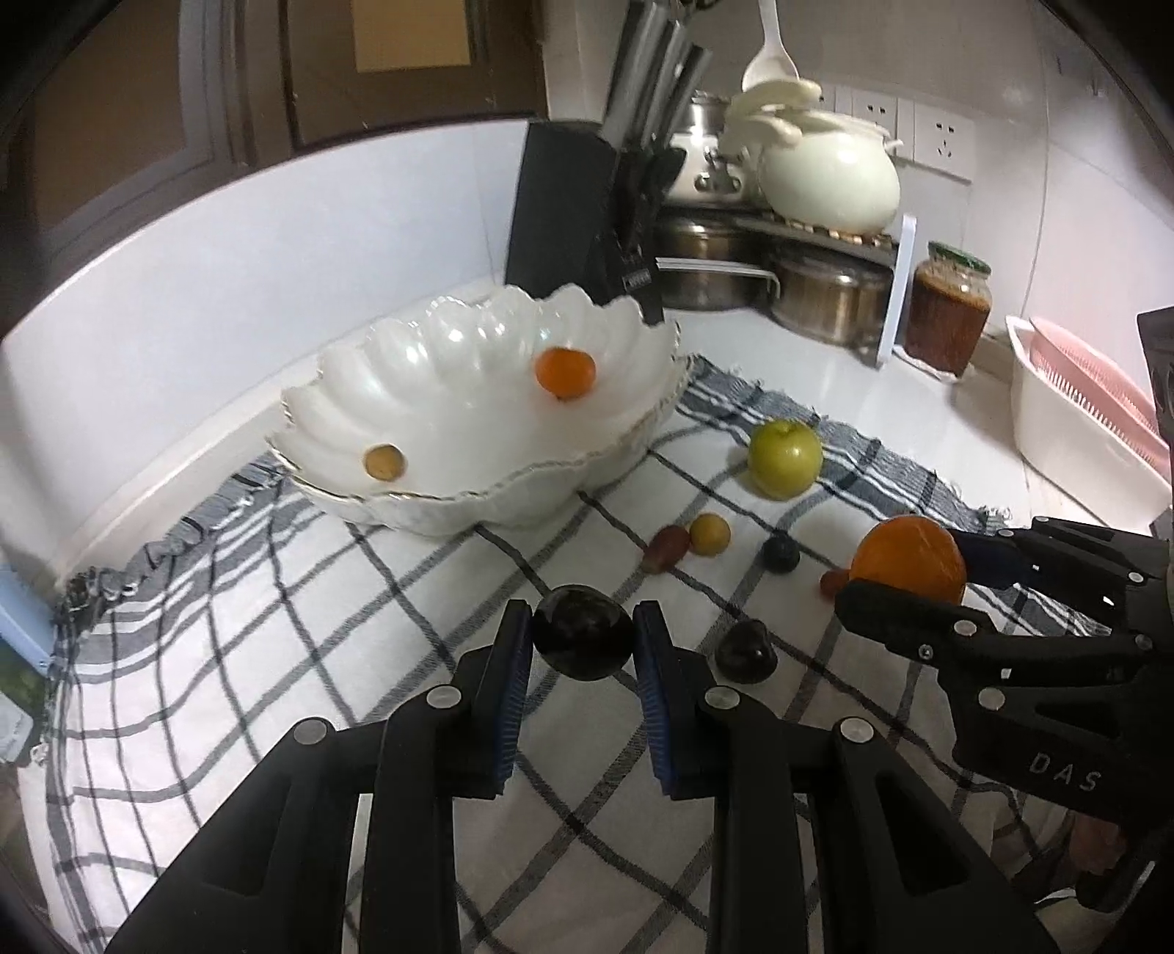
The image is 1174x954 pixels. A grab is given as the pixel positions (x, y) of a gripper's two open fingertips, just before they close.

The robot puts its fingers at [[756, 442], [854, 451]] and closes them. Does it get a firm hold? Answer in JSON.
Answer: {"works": false, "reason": "slips"}

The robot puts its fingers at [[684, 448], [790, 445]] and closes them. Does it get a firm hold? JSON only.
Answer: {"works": false, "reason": "slips"}

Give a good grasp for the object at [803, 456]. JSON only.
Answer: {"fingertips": [[716, 468], [839, 479]]}

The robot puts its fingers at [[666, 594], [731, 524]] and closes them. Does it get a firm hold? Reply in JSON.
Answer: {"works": true}

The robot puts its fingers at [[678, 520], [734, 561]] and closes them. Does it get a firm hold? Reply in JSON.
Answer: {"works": true}

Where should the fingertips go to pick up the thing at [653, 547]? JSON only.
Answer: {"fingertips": [[670, 506], [725, 589]]}

